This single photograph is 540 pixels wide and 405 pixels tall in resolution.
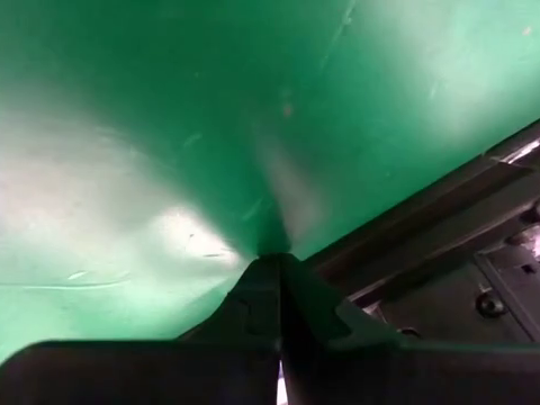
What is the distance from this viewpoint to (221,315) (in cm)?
6.5

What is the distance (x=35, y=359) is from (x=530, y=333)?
101mm

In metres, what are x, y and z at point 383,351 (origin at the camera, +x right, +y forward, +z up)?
(0.013, 0.042, -0.017)

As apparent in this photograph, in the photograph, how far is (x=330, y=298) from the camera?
0.074 meters

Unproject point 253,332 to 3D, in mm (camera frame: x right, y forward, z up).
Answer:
(-3, 60, -21)

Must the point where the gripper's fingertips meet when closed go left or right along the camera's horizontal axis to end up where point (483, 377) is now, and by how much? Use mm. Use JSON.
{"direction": "right", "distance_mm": 19}

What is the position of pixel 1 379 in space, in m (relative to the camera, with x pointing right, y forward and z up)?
(-0.026, 0.033, -0.017)

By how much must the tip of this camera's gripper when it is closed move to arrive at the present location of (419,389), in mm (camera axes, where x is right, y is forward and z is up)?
(13, -73, 1)

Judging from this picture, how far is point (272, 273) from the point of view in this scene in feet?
0.287

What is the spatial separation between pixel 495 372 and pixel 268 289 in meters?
0.047

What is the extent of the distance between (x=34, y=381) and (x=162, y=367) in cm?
1.3

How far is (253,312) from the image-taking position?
6.7 centimetres

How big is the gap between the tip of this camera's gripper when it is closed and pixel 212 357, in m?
0.076

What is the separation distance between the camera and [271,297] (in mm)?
74

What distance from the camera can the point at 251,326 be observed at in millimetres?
62

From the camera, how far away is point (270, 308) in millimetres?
70

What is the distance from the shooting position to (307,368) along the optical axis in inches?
2.76

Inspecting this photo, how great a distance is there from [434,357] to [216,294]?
8.8 cm

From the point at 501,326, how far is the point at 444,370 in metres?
0.070

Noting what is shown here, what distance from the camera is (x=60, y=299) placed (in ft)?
0.274

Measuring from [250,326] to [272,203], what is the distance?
0.100 ft
